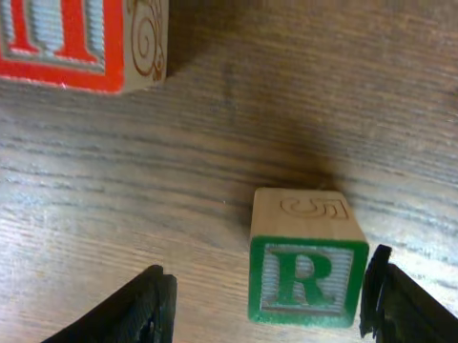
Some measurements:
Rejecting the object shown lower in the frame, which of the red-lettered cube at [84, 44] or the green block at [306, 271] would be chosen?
the red-lettered cube

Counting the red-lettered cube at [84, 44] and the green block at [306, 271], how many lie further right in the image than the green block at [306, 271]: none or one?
none

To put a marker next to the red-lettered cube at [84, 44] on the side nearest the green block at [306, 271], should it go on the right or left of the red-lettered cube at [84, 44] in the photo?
right

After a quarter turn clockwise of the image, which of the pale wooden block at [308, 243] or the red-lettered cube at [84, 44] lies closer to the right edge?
the red-lettered cube

